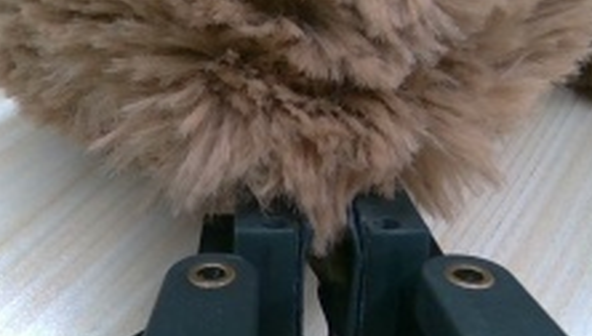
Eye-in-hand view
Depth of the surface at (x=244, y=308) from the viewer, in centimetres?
6.6
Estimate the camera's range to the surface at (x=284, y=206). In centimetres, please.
8.8
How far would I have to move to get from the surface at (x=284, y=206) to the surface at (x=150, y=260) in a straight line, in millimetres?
55
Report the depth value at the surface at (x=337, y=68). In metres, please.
0.082
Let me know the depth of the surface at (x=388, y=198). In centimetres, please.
9.1
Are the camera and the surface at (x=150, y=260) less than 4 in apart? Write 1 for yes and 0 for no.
0
